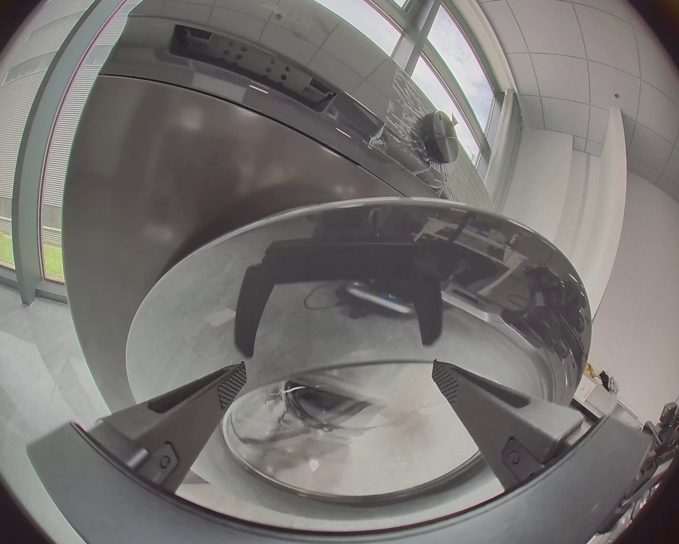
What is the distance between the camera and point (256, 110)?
99 millimetres
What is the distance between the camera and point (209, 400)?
61 millimetres
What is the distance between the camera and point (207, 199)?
111 millimetres
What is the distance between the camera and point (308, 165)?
135 millimetres
